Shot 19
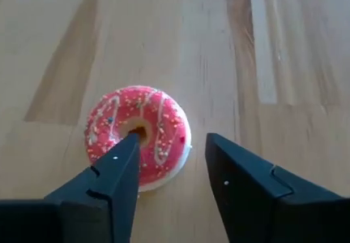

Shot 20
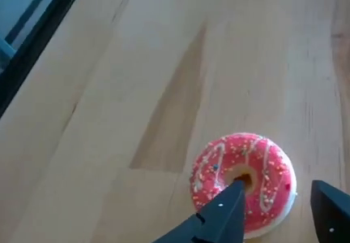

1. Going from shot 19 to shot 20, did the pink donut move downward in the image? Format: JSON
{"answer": "yes"}
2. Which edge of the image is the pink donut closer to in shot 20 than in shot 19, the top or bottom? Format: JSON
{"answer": "bottom"}
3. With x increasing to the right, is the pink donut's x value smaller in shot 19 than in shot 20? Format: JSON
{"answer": "yes"}
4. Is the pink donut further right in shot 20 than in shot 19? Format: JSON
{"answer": "yes"}
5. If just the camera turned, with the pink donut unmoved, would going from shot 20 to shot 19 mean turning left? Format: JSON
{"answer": "no"}
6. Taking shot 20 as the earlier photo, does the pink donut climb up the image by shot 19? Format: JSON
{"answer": "yes"}
